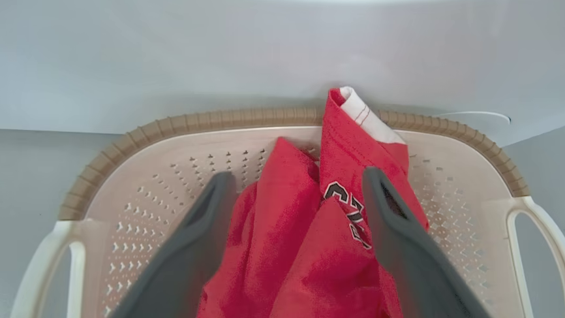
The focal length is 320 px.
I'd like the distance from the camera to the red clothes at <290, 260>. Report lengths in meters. 0.196 m
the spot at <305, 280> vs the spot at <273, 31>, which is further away the spot at <305, 280>
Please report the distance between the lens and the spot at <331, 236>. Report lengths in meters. 0.186 m
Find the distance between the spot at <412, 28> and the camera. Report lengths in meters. 0.139 m
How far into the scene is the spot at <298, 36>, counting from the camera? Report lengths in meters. 0.144 m
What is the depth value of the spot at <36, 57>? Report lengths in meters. 0.152 m
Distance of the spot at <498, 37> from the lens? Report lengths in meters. 0.147 m
